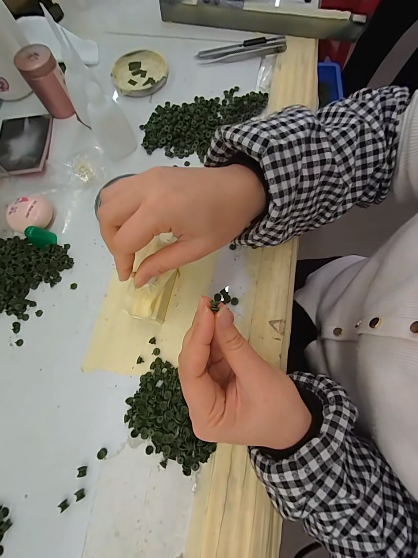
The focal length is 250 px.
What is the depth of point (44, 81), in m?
0.305
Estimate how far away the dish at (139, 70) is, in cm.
36.2
